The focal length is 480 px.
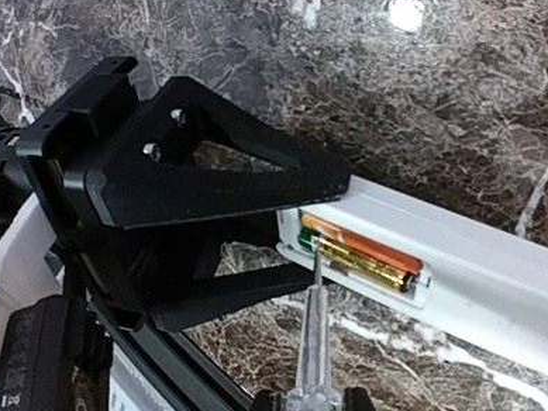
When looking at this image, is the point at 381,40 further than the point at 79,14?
No

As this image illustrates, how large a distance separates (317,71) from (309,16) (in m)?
0.027

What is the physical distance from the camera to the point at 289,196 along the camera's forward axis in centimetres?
14.8

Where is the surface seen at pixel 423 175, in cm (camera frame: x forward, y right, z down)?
(18.4, 5.9, -1.2)

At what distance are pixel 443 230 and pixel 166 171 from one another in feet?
0.277

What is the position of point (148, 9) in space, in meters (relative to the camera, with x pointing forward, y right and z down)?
(0.279, -0.081, -0.122)

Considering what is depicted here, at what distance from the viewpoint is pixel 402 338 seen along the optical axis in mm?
196

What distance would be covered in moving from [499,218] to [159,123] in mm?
127

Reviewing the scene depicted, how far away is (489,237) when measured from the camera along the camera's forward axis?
0.131m

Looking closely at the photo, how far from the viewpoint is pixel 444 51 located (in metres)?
0.173

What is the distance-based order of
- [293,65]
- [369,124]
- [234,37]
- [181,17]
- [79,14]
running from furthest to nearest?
1. [79,14]
2. [181,17]
3. [234,37]
4. [293,65]
5. [369,124]

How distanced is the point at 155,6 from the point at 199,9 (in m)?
0.041

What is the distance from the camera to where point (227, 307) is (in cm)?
18.0

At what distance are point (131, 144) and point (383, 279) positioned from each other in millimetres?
92

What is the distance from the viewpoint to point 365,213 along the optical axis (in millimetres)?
145

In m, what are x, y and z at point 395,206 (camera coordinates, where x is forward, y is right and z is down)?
(0.144, 0.037, 0.000)

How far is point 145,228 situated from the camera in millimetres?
178

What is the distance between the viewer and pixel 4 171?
17.6 cm

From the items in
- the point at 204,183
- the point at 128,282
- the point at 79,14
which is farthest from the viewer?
the point at 79,14

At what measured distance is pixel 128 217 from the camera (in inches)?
5.74

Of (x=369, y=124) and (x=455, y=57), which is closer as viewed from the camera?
(x=455, y=57)

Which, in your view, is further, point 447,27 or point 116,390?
point 116,390

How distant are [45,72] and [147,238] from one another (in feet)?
0.887
